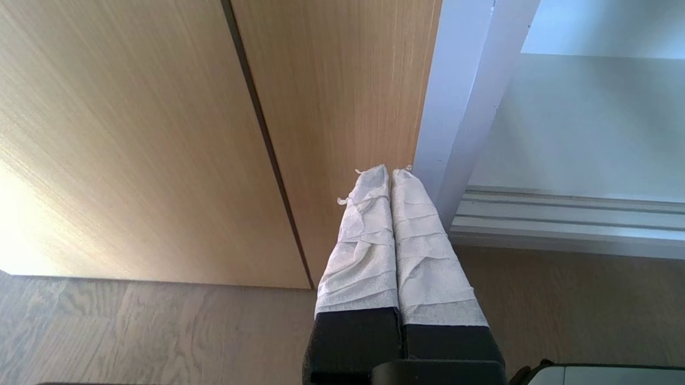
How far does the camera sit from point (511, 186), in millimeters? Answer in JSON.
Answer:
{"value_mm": 836}
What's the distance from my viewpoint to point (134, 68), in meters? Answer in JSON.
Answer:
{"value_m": 0.336}
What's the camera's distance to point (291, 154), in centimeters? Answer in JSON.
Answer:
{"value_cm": 41.8}
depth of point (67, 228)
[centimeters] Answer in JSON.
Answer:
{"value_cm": 62.1}
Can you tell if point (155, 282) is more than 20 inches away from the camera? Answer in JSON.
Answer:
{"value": true}
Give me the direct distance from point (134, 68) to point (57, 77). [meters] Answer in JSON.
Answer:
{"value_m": 0.081}
